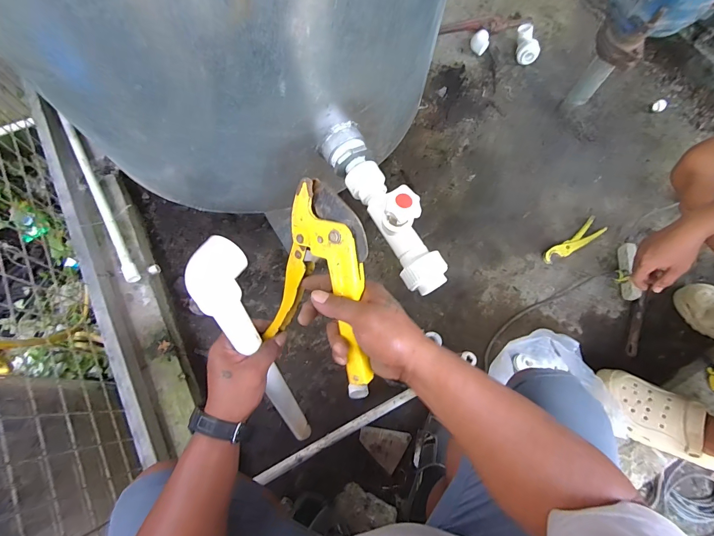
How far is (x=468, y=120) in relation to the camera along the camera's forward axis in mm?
1017

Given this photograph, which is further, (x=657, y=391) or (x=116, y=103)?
(x=657, y=391)

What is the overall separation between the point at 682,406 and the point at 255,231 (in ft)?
3.227

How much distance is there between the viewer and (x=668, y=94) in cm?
105.2

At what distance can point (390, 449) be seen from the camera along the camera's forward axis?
0.762 meters

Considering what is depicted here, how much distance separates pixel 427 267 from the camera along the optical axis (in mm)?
490

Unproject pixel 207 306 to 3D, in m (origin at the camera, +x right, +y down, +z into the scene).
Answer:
(-0.153, 0.039, 0.353)

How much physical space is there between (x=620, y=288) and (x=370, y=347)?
857 millimetres

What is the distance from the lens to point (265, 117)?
1.486 ft

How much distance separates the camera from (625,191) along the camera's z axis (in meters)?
0.965

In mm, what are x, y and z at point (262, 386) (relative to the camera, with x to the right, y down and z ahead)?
(-115, 144, 420)

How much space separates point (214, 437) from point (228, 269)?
201mm

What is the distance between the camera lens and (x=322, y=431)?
0.775 meters

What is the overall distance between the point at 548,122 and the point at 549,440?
100.8cm

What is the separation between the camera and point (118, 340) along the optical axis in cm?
69.9

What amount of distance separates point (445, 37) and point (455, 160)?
457 millimetres

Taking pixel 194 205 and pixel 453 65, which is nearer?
pixel 194 205

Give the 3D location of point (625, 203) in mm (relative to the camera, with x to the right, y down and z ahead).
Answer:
(738, -177, 951)

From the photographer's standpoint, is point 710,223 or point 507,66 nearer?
point 710,223

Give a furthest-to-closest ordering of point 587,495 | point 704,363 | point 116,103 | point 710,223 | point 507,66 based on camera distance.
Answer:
point 507,66 > point 704,363 > point 710,223 > point 116,103 > point 587,495

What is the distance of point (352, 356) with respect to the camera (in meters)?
0.367

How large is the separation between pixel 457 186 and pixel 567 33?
0.684m

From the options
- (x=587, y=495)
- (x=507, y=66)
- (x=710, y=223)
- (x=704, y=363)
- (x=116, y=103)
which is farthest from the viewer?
(x=507, y=66)
